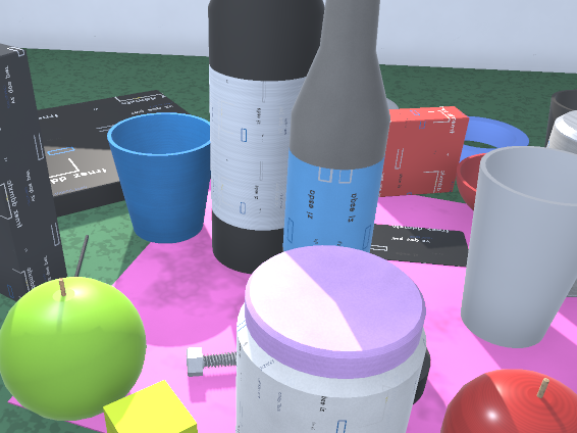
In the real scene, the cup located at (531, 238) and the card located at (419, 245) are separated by 15.5 cm, point to point.
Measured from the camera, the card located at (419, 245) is 50.7 cm away.
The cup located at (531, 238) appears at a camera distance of 35.6 cm.
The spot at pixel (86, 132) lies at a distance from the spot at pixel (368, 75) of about 37.9 cm.
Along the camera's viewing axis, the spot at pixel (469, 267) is 40.6 cm out.
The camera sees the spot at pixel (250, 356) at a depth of 25.6 cm.
